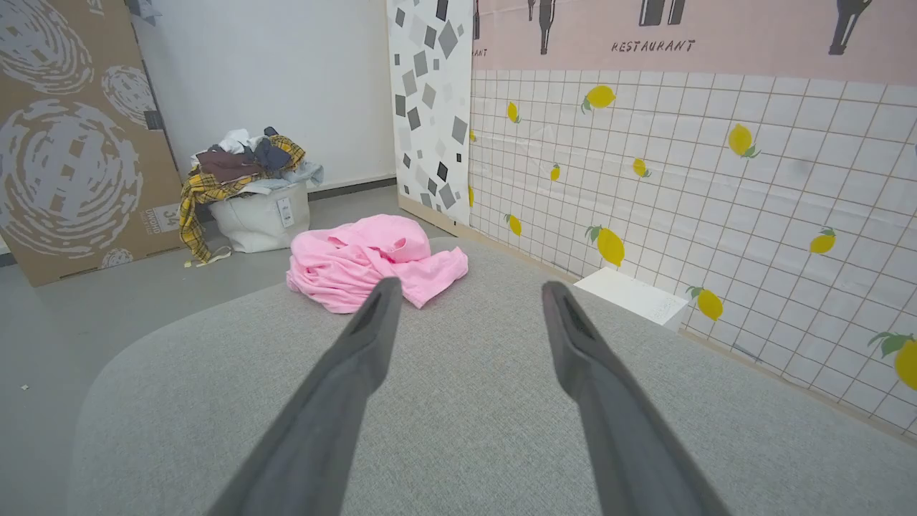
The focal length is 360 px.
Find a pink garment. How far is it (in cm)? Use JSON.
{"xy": [345, 256], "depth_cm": 41.2}
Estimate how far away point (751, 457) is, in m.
0.240
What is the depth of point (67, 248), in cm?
117.4
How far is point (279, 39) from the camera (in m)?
1.512
